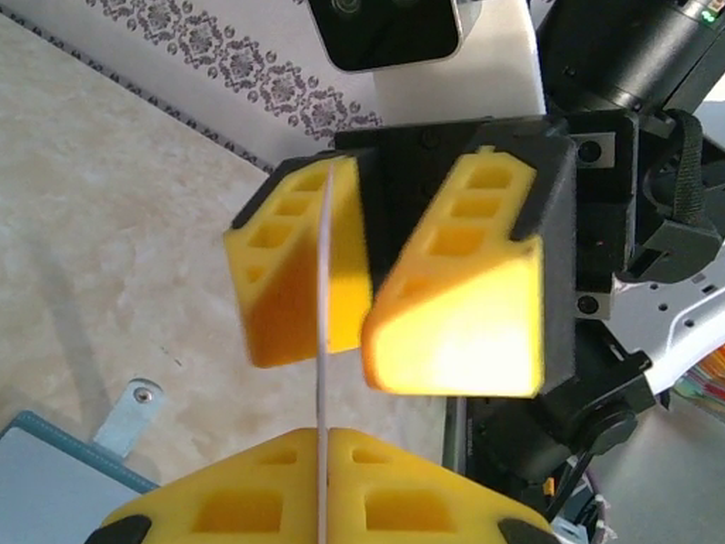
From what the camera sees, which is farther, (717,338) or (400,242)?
(717,338)

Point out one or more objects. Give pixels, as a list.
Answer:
- red-and-white card (321, 380)

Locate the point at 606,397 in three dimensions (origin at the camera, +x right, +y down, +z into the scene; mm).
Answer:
(164, 85, 390)

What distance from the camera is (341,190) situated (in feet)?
0.500

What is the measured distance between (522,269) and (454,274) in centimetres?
1.2

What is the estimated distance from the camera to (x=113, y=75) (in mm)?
709

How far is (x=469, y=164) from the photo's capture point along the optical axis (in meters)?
0.133

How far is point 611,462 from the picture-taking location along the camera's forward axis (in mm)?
571

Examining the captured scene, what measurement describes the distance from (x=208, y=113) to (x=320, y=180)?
2.042 feet

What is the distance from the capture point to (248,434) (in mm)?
372

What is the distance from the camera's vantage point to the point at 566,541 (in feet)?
1.497

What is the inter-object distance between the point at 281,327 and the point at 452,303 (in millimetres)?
45

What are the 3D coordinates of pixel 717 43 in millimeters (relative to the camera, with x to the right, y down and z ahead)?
(126, -82, 205)

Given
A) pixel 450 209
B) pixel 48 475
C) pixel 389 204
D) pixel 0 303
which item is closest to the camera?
pixel 450 209

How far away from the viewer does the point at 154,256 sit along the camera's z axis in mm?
451

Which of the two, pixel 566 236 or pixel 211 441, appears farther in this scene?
pixel 211 441

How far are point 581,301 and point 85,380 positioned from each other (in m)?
0.296

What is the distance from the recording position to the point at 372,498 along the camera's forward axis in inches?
2.83
